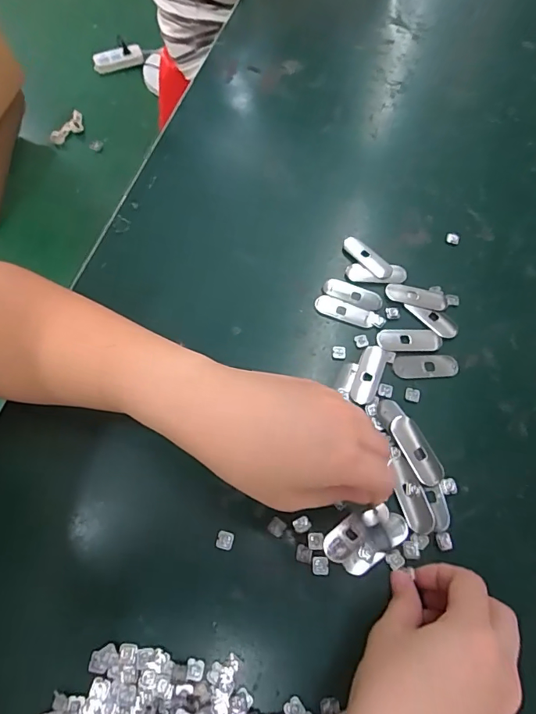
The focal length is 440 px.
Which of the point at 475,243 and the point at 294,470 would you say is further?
the point at 475,243

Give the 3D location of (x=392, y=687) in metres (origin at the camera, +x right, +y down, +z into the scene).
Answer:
(0.055, 0.146, 0.196)

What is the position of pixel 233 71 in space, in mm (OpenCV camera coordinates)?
(-38, -312, 485)

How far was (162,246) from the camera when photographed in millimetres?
392

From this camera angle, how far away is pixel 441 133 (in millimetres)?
455

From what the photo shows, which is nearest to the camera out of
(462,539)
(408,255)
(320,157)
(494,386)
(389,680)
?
(389,680)

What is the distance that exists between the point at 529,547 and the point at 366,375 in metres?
0.15

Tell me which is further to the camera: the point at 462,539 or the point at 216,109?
the point at 216,109

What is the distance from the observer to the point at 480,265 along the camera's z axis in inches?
15.27

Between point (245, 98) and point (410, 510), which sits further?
point (245, 98)

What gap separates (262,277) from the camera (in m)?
0.38

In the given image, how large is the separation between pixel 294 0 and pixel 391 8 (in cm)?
11.9

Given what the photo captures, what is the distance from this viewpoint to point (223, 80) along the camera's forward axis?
1.570 feet

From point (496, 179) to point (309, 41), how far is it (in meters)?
0.27

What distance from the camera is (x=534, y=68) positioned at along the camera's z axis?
500 millimetres

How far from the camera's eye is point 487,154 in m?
0.45

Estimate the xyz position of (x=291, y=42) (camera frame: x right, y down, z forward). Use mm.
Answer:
(27, -360, 508)

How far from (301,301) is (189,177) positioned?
17.4 cm

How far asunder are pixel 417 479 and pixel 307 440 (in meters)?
0.13

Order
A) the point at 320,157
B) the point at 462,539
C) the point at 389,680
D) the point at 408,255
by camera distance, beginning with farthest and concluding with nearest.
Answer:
the point at 320,157
the point at 408,255
the point at 462,539
the point at 389,680

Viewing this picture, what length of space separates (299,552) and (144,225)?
0.30 meters

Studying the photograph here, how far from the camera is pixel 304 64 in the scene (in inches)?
19.35

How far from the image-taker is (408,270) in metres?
0.38
